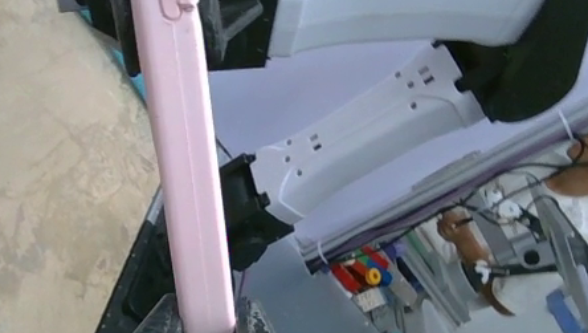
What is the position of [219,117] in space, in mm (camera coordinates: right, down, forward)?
(-111, -71, 836)

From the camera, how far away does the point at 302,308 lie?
81.0cm

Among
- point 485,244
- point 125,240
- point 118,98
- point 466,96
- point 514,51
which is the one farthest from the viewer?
point 485,244

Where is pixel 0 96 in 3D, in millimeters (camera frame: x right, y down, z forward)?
(-271, -65, 508)

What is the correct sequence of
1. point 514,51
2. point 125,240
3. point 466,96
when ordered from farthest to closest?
point 125,240 → point 466,96 → point 514,51

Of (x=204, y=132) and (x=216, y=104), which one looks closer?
(x=204, y=132)

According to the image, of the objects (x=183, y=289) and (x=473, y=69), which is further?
(x=473, y=69)

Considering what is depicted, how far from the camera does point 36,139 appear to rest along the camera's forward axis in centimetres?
52.0

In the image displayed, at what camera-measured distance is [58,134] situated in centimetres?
55.3

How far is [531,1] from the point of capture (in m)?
0.40

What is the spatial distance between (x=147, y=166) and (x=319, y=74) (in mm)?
275

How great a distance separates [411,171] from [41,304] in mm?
572

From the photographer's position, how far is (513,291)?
162.1cm

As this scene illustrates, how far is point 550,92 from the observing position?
444 millimetres

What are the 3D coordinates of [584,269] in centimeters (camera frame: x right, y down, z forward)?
(34.5, 12.5, 70.1)

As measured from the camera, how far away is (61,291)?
449 millimetres

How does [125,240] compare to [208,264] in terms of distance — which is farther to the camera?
[125,240]

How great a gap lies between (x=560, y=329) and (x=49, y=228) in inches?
114.18

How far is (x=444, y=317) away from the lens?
1.45 m

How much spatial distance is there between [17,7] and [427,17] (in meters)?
0.45

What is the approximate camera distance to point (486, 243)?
943mm

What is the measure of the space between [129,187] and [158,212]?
4.4 cm

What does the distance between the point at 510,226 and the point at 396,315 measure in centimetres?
29.6
